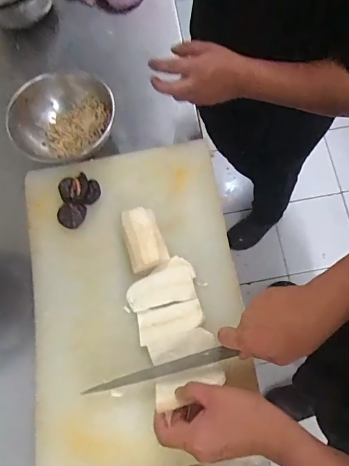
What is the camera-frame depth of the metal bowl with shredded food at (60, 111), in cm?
60.7
